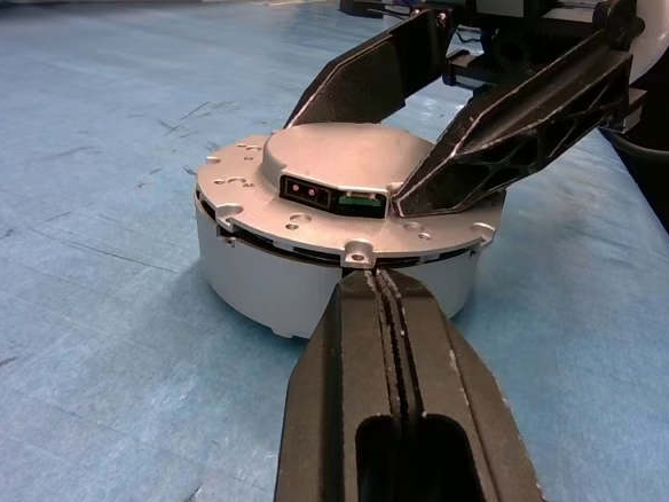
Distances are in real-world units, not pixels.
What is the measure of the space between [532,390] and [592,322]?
0.045m

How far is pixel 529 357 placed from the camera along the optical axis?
0.430ft

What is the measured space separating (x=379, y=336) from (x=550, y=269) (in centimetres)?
13.1

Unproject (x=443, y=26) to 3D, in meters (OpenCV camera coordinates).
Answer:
(0.039, -0.080, 0.159)

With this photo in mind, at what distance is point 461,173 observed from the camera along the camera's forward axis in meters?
0.112

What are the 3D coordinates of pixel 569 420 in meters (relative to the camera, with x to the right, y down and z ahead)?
(0.060, 0.043, 0.114)

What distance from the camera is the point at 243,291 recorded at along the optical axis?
12.2 cm

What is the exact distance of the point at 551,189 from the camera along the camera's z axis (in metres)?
0.245

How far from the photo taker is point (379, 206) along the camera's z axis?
115mm

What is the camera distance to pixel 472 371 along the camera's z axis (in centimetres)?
6.4

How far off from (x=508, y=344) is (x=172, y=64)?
340mm

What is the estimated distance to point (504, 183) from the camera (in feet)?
0.386

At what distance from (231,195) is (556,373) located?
0.340ft

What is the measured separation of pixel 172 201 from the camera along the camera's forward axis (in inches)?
7.17

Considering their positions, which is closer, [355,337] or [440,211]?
[355,337]

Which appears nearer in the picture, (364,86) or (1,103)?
(364,86)

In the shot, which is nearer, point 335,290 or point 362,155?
point 335,290
